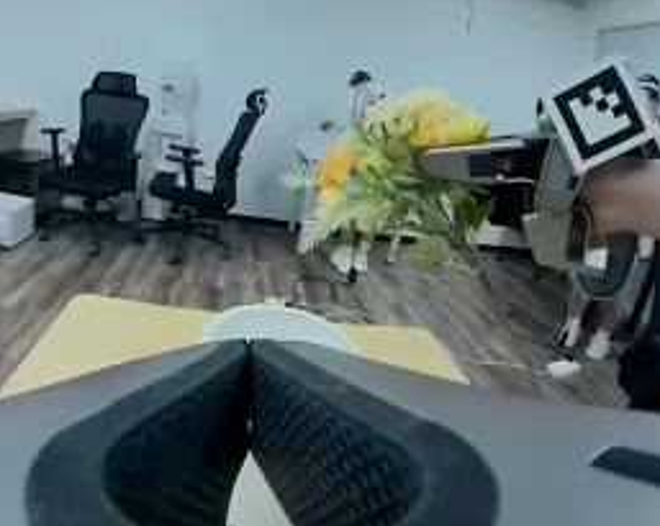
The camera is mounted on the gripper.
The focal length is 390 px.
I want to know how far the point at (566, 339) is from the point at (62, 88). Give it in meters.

4.524

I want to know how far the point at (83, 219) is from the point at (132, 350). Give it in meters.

2.596

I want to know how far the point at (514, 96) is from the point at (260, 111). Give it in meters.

2.811

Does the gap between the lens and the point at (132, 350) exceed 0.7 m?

No

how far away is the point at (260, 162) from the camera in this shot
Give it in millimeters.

3441

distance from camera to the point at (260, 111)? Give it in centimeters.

261.9

